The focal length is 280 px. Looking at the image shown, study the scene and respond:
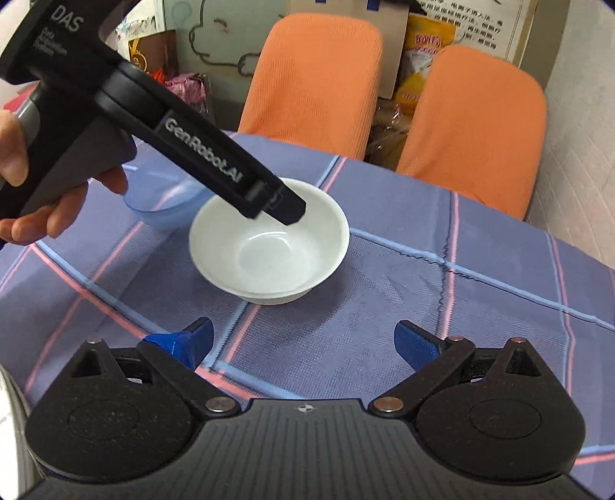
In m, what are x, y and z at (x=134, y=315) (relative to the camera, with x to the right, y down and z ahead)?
(-0.133, 0.050, 0.189)

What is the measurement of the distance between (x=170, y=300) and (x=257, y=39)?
1.377 meters

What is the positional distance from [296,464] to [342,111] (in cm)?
73.4

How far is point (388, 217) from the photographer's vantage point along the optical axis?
26.8 centimetres

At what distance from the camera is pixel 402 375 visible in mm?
173

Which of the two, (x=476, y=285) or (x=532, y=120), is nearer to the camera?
(x=476, y=285)

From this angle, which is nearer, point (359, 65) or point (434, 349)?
point (434, 349)

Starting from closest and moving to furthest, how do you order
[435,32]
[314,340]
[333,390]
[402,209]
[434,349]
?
[434,349] < [333,390] < [314,340] < [402,209] < [435,32]

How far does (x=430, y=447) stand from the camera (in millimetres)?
40

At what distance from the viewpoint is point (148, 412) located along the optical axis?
1.85 inches

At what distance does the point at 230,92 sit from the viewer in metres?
1.356

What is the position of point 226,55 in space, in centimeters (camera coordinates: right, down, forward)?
(-41.4, -100.7, 119.2)

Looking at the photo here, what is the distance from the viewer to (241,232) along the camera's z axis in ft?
0.751

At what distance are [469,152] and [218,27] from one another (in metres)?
1.307

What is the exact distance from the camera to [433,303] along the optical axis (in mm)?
209

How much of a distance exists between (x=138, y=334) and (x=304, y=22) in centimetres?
78.7

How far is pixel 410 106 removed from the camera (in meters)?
0.903

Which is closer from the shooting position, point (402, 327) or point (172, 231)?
point (402, 327)

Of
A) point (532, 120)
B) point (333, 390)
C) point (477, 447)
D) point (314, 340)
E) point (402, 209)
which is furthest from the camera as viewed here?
point (532, 120)

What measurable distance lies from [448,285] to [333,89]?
1.999 feet

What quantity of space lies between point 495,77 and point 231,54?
4.032ft

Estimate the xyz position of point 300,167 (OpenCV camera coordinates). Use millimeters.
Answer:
(-7, -93, 311)

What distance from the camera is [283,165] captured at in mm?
311
